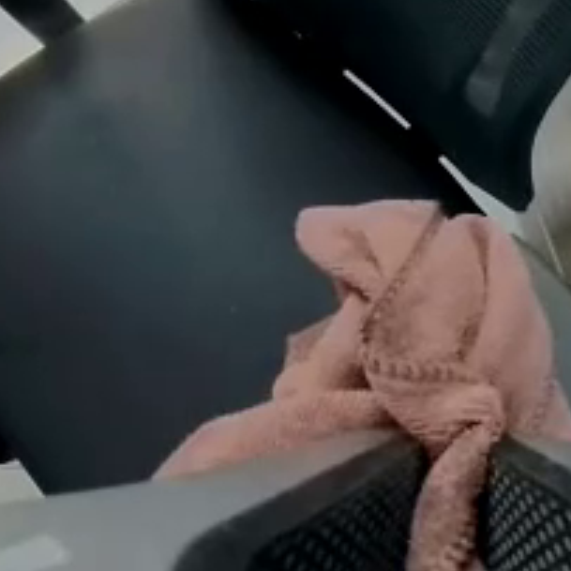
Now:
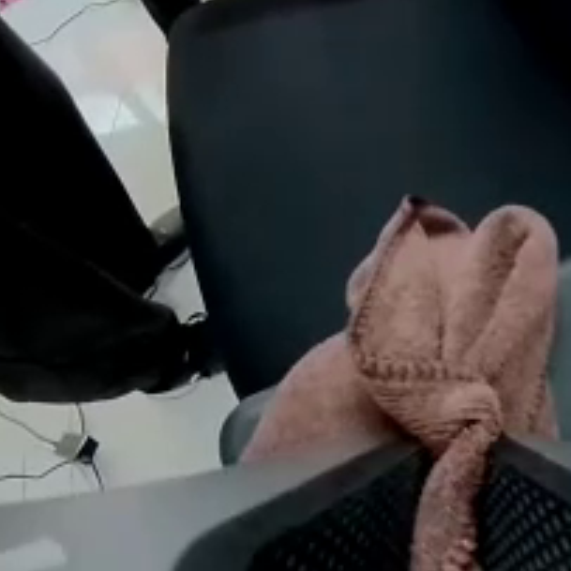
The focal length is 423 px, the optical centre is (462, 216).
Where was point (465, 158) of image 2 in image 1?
[189, 244]
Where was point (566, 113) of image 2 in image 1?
[330, 174]
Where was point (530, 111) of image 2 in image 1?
[282, 174]
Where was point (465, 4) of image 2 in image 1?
[233, 40]
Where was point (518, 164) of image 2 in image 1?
[253, 248]
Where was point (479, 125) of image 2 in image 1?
[215, 198]
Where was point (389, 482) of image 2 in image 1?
on the gripper
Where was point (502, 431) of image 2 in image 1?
on the gripper
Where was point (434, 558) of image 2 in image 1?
on the gripper
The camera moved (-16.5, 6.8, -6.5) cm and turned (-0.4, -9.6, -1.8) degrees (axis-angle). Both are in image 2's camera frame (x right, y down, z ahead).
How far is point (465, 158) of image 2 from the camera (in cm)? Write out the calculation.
Same point in image 1: (189, 244)
Lens distortion: too large to triangulate
Depth by eye: about 39.8 cm
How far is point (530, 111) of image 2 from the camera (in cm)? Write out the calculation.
Same point in image 1: (282, 174)
Lens distortion: too large to triangulate
Depth by eye: about 43.6 cm
